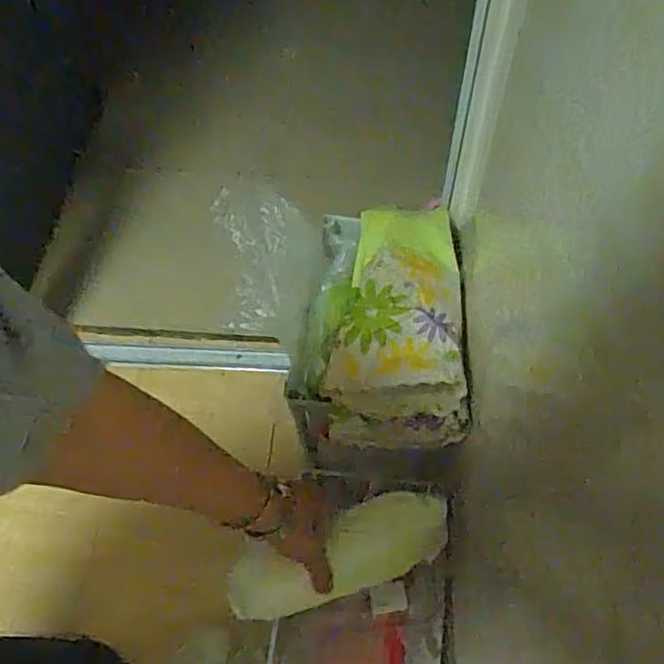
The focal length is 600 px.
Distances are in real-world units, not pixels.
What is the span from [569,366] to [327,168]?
393mm

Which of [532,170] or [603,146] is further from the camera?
[532,170]

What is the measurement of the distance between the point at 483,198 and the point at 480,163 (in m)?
0.046

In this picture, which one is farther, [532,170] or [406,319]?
[532,170]

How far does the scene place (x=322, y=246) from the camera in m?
0.793

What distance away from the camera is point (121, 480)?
1.368ft

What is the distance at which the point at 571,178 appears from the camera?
706 mm

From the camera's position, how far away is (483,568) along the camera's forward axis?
76.7 centimetres

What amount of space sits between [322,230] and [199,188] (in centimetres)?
17.0

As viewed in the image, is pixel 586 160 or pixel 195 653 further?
pixel 195 653

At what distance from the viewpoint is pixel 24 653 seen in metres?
0.976

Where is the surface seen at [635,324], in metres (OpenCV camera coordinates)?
(0.373, -0.010, 0.698)

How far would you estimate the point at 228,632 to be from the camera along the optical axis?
998mm

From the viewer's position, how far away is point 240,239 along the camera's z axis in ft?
2.285

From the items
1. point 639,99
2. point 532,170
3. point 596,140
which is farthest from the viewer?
point 532,170

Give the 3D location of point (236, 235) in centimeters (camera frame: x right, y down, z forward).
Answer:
(-10.6, -11.1, 69.4)

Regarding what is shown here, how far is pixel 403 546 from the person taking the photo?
0.590 metres

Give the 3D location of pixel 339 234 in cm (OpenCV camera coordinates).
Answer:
(1.2, -13.0, 79.4)

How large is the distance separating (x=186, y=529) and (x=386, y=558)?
0.559m

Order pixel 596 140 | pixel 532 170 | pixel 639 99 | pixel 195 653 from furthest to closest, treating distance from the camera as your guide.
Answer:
pixel 195 653
pixel 532 170
pixel 596 140
pixel 639 99

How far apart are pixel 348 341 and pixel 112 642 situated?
72.2cm

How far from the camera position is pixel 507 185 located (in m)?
0.755

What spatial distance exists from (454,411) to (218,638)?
0.644m
